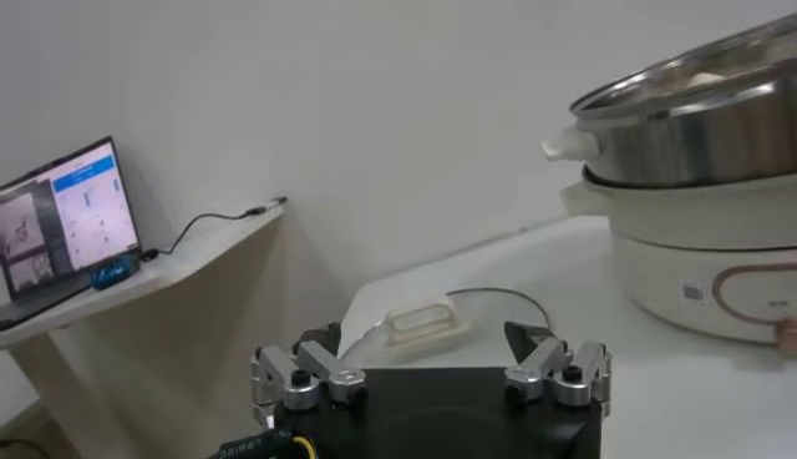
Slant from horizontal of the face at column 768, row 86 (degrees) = 78
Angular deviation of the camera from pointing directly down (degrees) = 76
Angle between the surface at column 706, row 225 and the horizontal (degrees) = 87
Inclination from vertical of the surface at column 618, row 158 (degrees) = 2
